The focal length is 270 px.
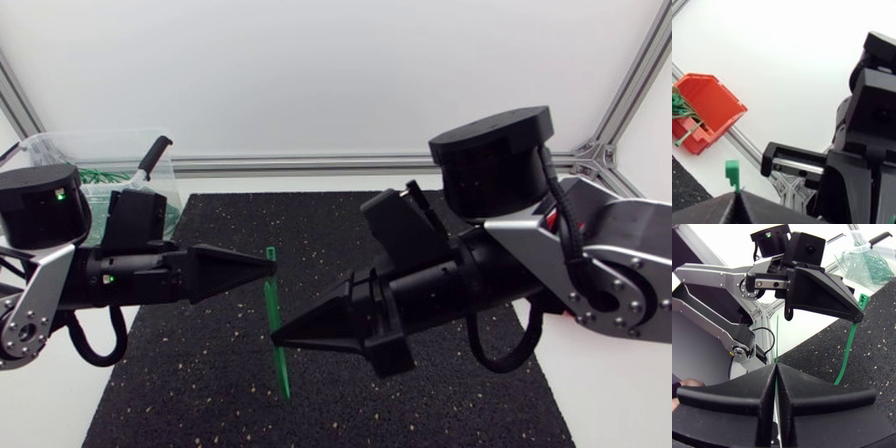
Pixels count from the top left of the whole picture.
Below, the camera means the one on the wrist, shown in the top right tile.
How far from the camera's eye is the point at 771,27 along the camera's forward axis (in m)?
0.830

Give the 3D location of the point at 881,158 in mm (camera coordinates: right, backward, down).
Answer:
(73, -187, 33)

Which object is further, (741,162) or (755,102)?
(755,102)

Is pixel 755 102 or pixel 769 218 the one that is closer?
pixel 769 218

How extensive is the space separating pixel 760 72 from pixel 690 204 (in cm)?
53.3

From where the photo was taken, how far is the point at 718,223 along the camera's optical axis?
63 millimetres

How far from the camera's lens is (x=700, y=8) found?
829 mm

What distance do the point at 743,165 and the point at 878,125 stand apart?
2.000 ft

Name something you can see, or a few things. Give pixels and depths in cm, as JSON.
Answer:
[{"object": "red box", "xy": [709, 110], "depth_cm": 72.5}]

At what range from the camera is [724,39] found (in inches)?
33.02

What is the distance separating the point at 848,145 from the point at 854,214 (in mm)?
59

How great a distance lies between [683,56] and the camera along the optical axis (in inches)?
33.43

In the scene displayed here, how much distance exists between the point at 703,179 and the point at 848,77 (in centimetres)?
55.1

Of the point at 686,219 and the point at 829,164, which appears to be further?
the point at 829,164

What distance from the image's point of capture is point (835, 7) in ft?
2.674

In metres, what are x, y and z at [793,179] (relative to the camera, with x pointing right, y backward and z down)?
(0.036, -0.839, 0.216)

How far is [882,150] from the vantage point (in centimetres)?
18.9

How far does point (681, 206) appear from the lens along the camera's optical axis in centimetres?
37.7
